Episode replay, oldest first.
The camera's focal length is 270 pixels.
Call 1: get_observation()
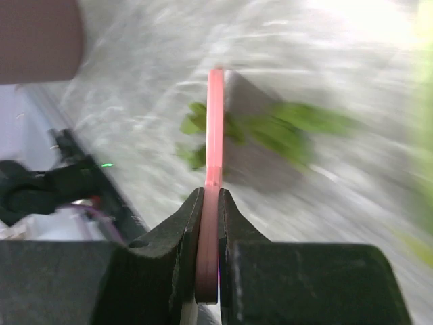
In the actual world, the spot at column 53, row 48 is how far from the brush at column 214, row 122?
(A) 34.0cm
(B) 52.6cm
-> A
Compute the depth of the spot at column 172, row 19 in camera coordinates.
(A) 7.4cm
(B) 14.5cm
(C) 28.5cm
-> C
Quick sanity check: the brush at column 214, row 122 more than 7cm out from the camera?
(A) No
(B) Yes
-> B
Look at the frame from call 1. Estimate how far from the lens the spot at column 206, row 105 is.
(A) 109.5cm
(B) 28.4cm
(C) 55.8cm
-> B
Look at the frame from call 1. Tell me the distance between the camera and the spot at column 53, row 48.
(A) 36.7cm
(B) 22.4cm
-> A
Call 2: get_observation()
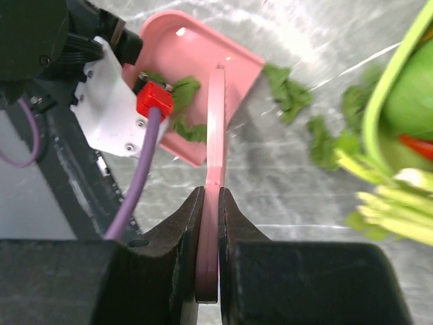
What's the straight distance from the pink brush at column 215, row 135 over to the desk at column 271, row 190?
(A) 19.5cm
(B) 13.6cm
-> A
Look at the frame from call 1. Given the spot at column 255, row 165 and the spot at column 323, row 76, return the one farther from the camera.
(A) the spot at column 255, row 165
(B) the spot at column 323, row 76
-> A
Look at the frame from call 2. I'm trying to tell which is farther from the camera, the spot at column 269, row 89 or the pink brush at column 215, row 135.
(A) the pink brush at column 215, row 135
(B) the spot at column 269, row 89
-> B
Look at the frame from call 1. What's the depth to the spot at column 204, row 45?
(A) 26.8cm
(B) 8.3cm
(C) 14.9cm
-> A
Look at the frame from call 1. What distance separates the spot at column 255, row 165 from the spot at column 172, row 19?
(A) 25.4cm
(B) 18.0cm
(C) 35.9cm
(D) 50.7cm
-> B
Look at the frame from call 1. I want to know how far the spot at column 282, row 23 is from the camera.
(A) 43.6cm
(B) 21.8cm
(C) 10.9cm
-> B
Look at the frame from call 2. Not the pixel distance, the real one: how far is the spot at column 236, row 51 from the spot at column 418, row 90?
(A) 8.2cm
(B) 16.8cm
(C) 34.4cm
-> B
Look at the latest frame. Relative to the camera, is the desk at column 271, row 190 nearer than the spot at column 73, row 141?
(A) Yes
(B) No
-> A
